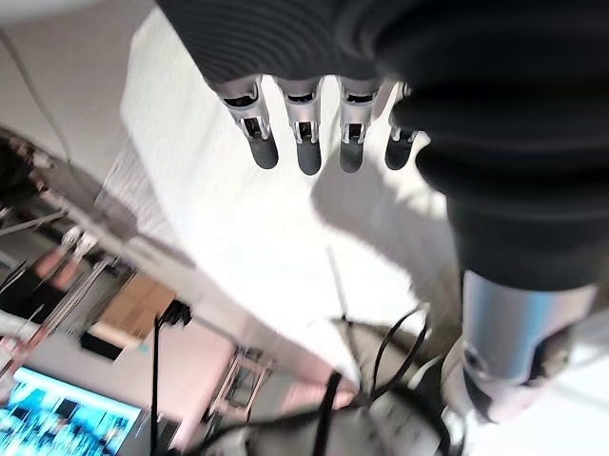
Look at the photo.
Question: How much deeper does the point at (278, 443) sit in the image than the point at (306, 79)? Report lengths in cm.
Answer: 9.5 cm.

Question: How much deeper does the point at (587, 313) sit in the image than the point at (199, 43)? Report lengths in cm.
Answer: 15.1 cm.

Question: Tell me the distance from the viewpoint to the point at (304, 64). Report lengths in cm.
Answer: 6.4 cm.

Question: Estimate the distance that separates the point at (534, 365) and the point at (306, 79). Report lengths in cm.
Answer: 9.2 cm.

